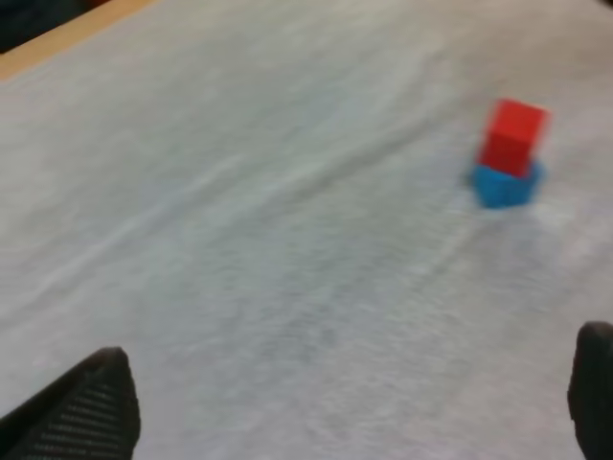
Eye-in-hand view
Tip to tip, the red cube @ (518, 124) measures about 5.6 cm.
The range from the camera to the red cube @ (518, 124) is 45.1 cm.
Side to side, the width of the red cube @ (518, 124) is about 3.7 cm.
